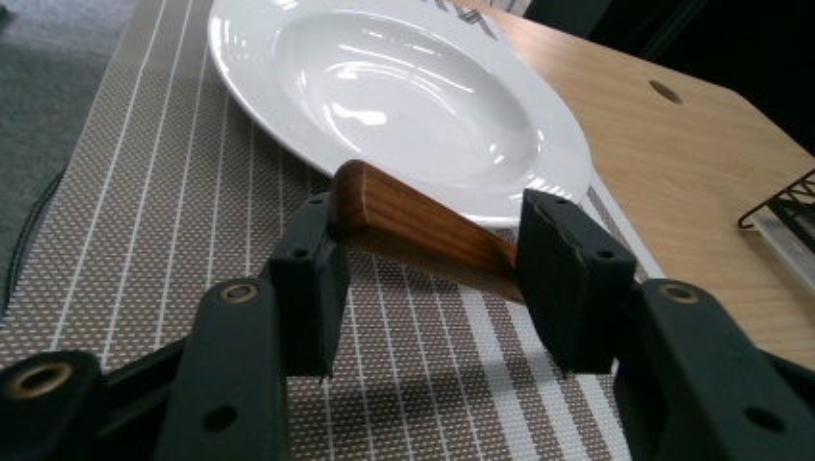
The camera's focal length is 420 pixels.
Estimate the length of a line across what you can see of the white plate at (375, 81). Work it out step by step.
Physical size ≈ 19.9 cm
Edge pixels: (211, 34), (589, 159)
Apparent size = √((589 − 211)² + (159 − 34)²) = 398 px
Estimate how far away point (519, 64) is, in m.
0.289
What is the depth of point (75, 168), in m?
0.154
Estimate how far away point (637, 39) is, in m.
1.640
